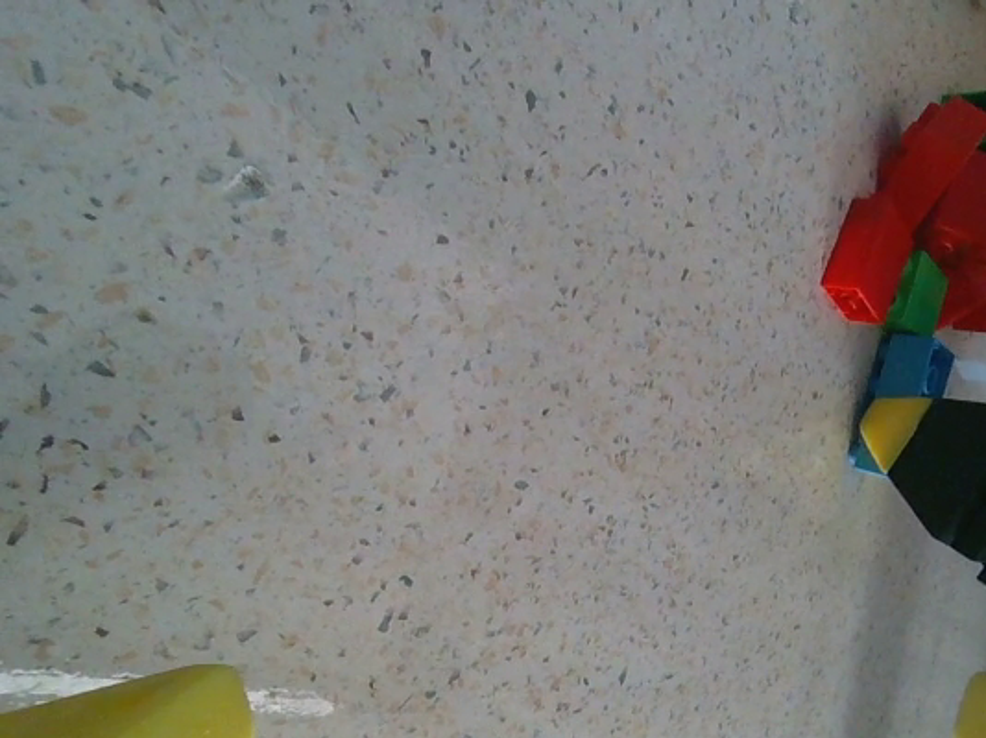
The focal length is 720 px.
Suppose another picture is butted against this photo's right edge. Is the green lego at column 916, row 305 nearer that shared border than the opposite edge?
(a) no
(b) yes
b
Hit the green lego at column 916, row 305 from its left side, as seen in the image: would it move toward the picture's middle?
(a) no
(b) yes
a
